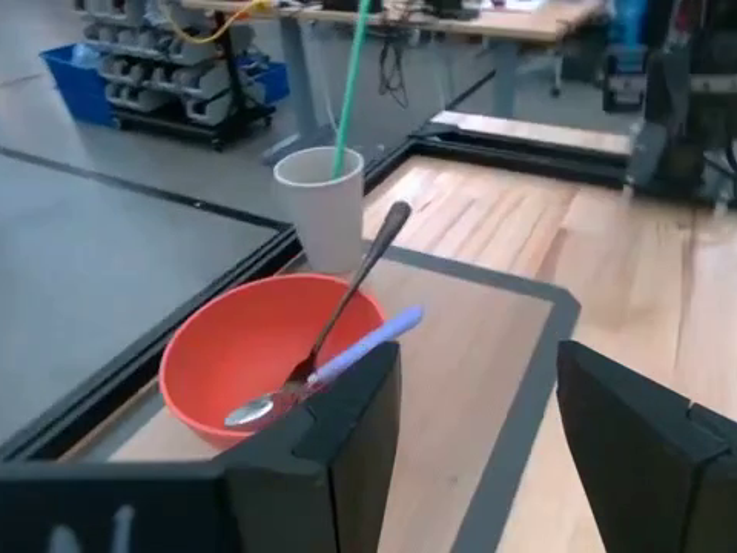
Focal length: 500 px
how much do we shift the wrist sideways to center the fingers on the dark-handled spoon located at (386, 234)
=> 5.0 centimeters left, more or less.
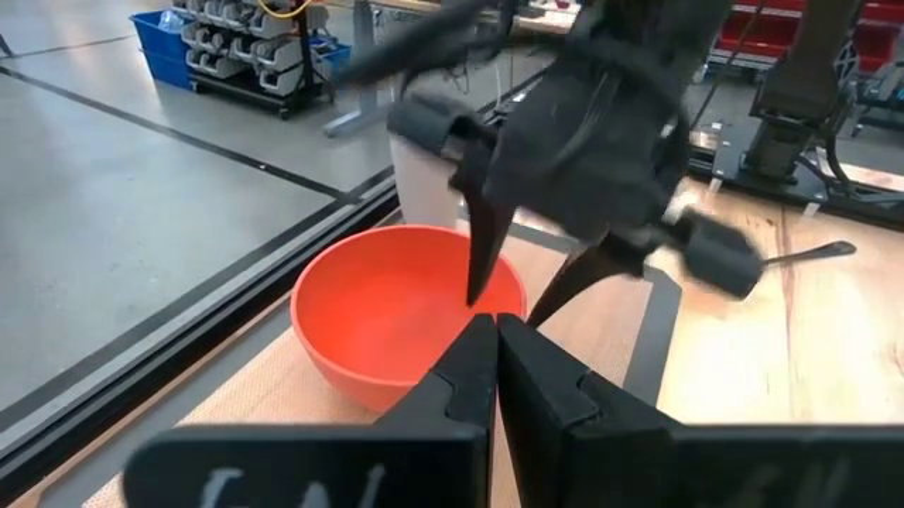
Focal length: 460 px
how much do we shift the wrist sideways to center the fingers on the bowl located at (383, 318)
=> 6.6 centimeters left, more or less.
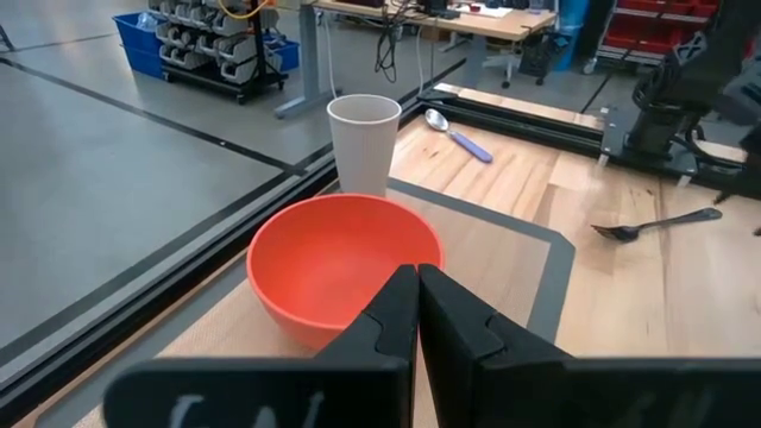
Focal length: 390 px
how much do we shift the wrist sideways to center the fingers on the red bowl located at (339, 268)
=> 5.2 centimeters left, more or less.
